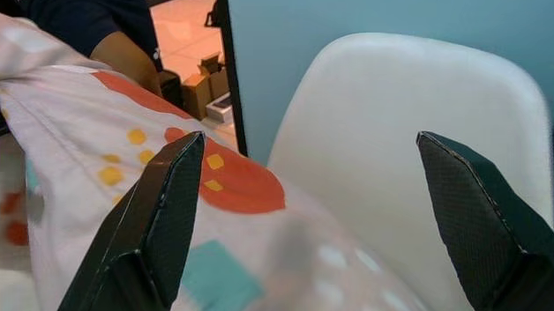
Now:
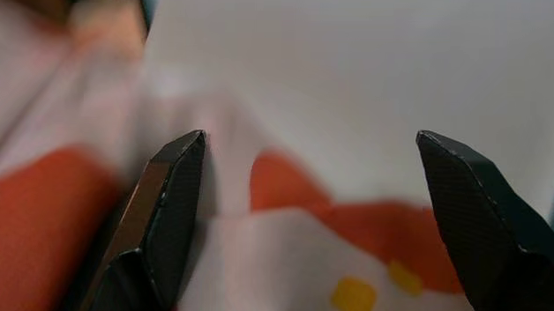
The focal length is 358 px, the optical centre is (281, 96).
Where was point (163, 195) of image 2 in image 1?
on the gripper
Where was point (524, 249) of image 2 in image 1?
on the gripper
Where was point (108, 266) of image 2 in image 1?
on the gripper
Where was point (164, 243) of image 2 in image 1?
on the gripper
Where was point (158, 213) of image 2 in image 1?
on the gripper
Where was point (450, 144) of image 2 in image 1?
on the gripper
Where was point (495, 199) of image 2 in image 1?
on the gripper
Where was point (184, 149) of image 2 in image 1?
on the gripper
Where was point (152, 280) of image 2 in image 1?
on the gripper
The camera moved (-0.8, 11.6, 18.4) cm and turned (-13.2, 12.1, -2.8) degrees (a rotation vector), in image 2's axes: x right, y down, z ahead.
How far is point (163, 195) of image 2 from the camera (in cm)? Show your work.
In image 1: it moves with the camera, so can't triangulate
Depth ≈ 7.6 cm
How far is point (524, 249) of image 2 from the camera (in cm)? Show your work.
In image 1: it moves with the camera, so can't triangulate
Depth ≈ 6.6 cm
